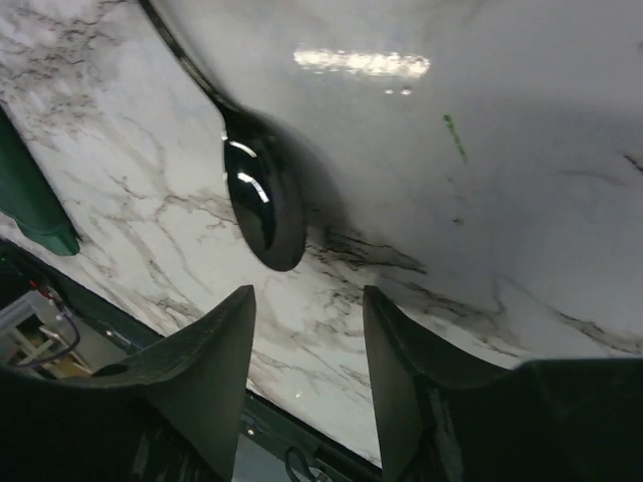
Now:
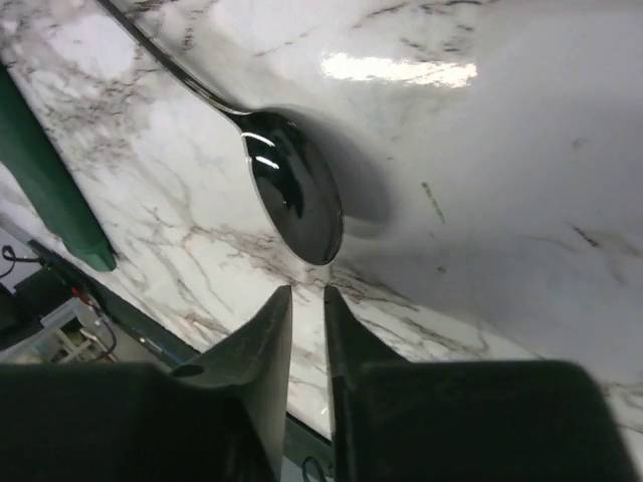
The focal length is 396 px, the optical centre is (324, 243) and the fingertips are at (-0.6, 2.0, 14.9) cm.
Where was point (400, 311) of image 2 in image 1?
[405, 276]
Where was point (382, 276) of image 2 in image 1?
[386, 236]
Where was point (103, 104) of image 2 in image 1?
[62, 52]
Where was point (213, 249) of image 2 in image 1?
[190, 221]
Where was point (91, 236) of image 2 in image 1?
[51, 216]
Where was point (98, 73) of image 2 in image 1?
[56, 11]
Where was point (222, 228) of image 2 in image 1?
[202, 194]
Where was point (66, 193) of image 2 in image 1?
[21, 167]
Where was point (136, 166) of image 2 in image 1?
[101, 127]
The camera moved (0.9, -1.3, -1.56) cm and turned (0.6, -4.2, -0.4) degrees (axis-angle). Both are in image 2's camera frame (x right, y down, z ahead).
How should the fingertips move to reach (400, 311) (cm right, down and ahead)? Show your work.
In image 1: (405, 276)
Lens distortion: small
Without the rotation = (405, 276) rotated by (-0.6, 4.2, 0.4) degrees = (436, 281)
Shift in x = 436 - 400 = 36 px
Pixels from centre = 436 - 324 = 112 px
Depth = (focal length * move right - pixels from centre * move ahead) / shift = (396 * 0.9 - 112 * (-1.56)) / 36 = (356.4 - (-174.72)) / 36 = 531.12 / 36 = 14.8 cm
Right of the camera = (x - centre x) * depth / focal length = (400 - 324) * 14.8 / 396 = 2.8 cm
Down from the camera = (y - centre y) * depth / focal length = (311 - 243) * 14.8 / 396 = 2.5 cm
From the fingertips = (right, down, depth) - fingertips = (2.8, 2.5, 14.8) - (-0.6, 2.0, 14.9) = (3.4, 0.5, -0.1) cm
Between the fingers? maybe
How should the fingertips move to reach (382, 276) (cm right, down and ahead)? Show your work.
In image 1: (386, 236)
Lens distortion: small
Without the rotation = (386, 236) rotated by (-0.6, 4.2, 0.4) degrees = (416, 241)
Shift in y = 241 - 276 = -35 px
Pixels from centre = 241 - 243 = -2 px
Depth = (focal length * move down - pixels from centre * move ahead) / shift = (396 * (-1.3) - (-2) * (-1.56)) / (-35) = (-514.8 - 3.12) / (-35) = -517.92 / (-35) = 14.8 cm
Right of the camera = (x - centre x) * depth / focal length = (382 - 324) * 14.8 / 396 = 2.2 cm
Down from the camera = (y - centre y) * depth / focal length = (276 - 243) * 14.8 / 396 = 1.2 cm
From the fingertips = (right, down, depth) - fingertips = (2.2, 1.2, 14.8) - (-0.6, 2.0, 14.9) = (2.8, -0.8, -0.1) cm
Between the fingers? maybe
